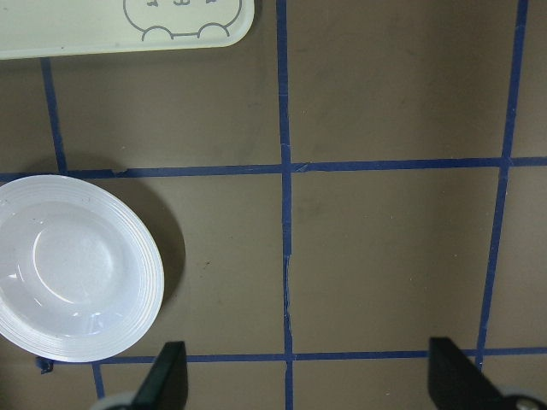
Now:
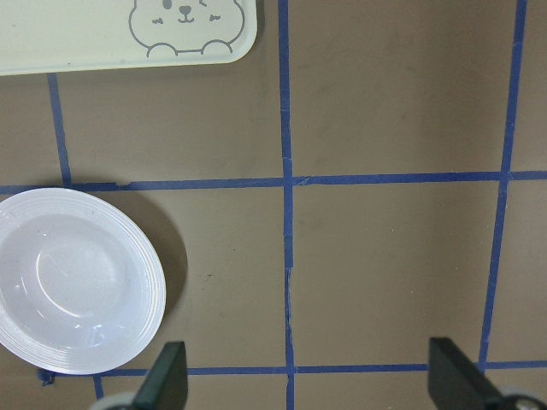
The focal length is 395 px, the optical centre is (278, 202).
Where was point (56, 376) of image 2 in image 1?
[55, 364]
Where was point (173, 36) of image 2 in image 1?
[168, 19]
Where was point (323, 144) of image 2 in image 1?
[322, 130]
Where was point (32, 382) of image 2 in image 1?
[31, 369]
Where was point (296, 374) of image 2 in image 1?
[294, 361]
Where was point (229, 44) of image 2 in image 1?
[226, 27]
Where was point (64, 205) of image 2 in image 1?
[60, 192]
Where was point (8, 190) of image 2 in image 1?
[3, 177]
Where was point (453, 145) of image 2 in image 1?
[453, 131]
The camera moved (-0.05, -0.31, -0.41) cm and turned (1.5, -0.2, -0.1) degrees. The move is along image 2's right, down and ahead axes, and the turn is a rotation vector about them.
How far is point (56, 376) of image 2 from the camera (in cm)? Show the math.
Same point in image 1: (55, 364)
Lens distortion: small
Corrected for the turn = (55, 364) rotated by (-1.5, 0.2, 0.1) degrees = (54, 375)
Parallax in x = 54 - 56 = -2 px, too small to triangulate
Depth ~ 49.9 cm
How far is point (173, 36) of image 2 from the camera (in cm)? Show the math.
Same point in image 1: (168, 19)
Lens distortion: small
Corrected for the turn = (168, 19) rotated by (-1.5, 0.2, 0.1) degrees = (171, 31)
Parallax in y = 31 - 36 = -5 px, too small to triangulate
Depth ~ 39.8 cm
